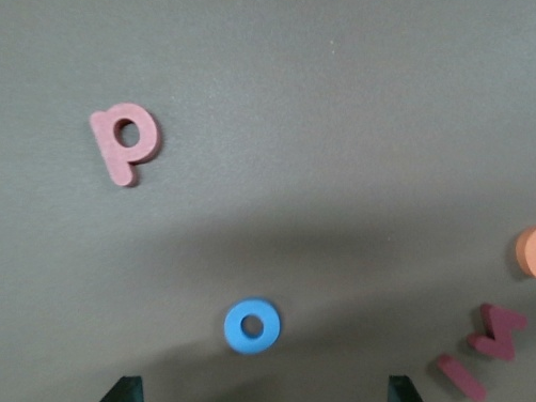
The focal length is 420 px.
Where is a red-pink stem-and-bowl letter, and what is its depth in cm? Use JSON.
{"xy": [126, 143], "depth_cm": 17.7}
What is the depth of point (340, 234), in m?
0.19
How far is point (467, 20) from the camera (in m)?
0.19
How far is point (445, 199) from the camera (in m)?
0.20
